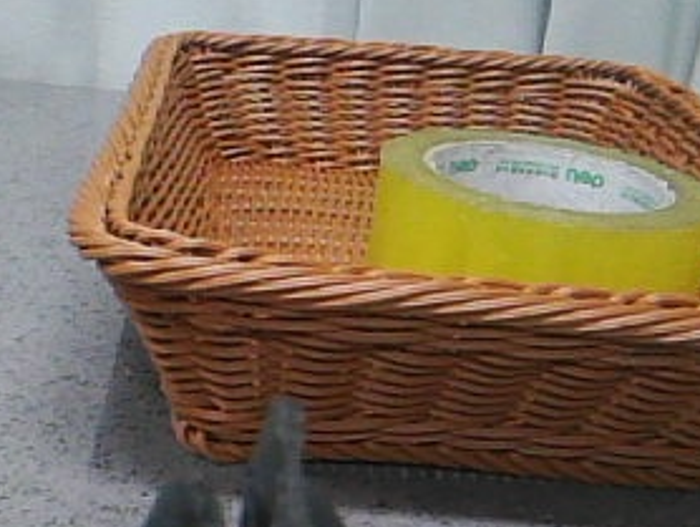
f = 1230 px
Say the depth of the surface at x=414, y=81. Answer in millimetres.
607
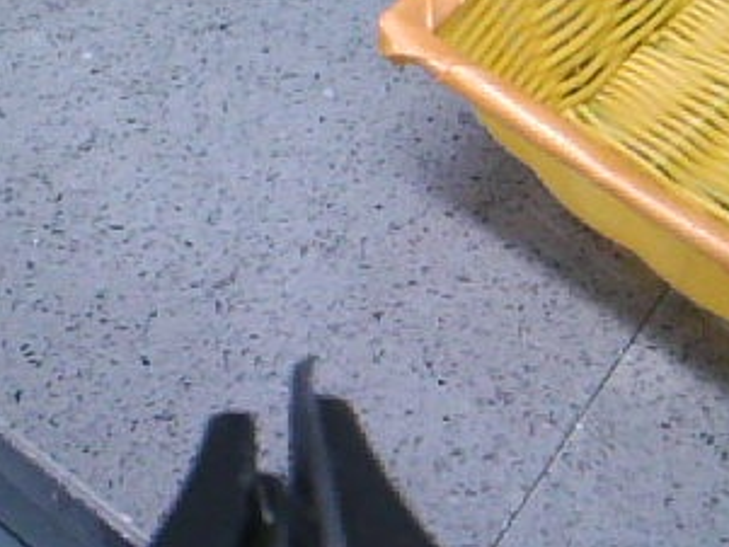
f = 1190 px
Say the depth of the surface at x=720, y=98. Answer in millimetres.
383
